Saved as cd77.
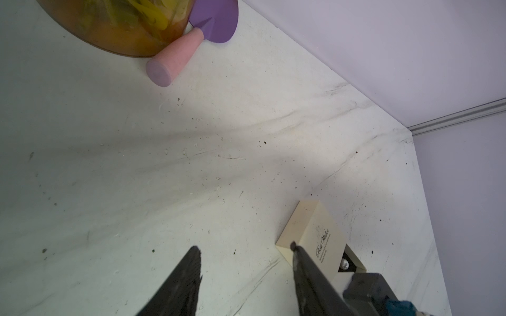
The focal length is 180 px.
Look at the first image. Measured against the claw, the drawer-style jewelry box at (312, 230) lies right.
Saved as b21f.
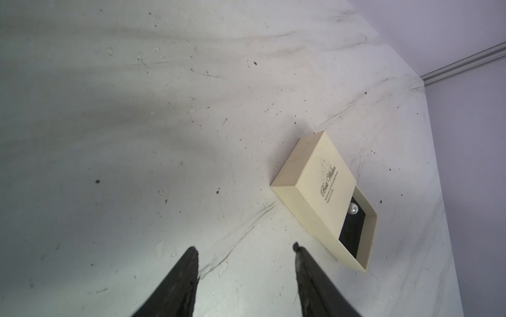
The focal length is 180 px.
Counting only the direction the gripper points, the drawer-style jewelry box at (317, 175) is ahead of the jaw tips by 9 centimeters.
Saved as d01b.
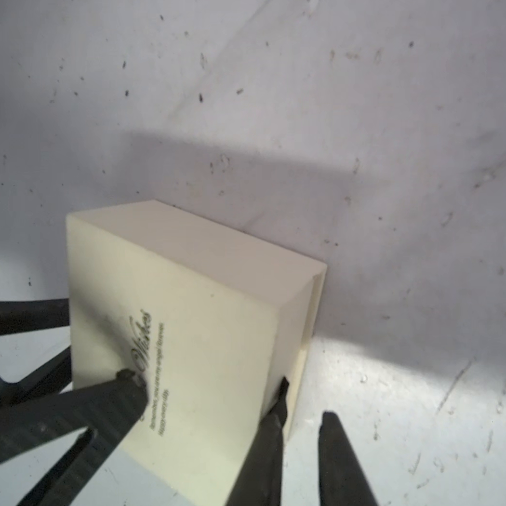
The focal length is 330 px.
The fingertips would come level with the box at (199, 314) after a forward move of 1 centimeter.
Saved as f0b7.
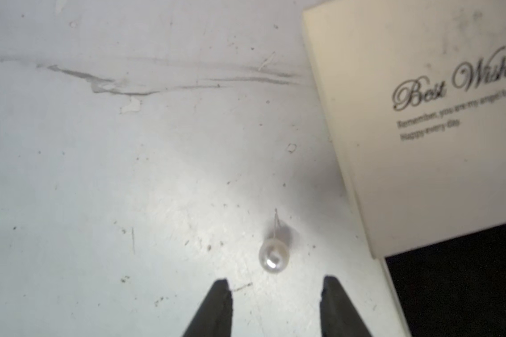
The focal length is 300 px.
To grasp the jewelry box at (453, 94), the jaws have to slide right.
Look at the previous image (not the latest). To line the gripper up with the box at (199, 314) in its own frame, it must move 3 centimeters up.
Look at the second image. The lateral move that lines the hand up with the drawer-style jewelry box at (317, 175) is 7 centimeters right.
